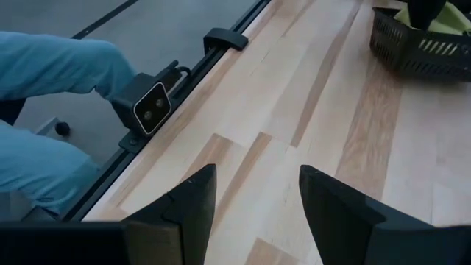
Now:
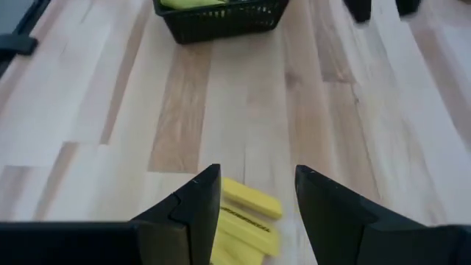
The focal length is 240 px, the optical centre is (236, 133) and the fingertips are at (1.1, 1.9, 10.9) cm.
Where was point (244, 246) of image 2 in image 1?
out of view
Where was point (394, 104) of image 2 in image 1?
out of view
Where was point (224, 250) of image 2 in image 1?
out of view
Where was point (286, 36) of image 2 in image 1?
out of view
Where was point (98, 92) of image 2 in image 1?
[293, 98]
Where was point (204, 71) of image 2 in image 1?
[392, 114]
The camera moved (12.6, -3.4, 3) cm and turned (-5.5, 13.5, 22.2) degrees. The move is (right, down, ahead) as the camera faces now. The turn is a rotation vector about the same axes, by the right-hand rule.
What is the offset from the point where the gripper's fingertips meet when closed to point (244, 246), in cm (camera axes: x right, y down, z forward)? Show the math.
Same point in image 1: out of view, so can't triangulate
Depth ≈ 18.0 cm
Right of the camera = (x - centre x) · depth / focal length = (244 - 236) · 18.0 / 240 = 0.6 cm
Down from the camera = (y - centre y) · depth / focal length = (246 - 133) · 18.0 / 240 = 8.5 cm
Offset = (right, down, depth) - fingertips = (0.6, 8.5, 18.0) - (1.1, 1.9, 10.9) = (-0.5, 6.6, 7.1) cm
Between the fingers? no
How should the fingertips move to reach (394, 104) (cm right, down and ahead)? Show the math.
Same point in image 1: out of view, so can't triangulate
Depth ≈ 26.2 cm
Right of the camera ≈ 17.4 cm
Down from the camera ≈ -3.3 cm
Offset = (right, down, depth) - fingertips = (17.4, -3.3, 26.2) - (1.1, 1.9, 10.9) = (16.3, -5.2, 15.3) cm
Between the fingers? no
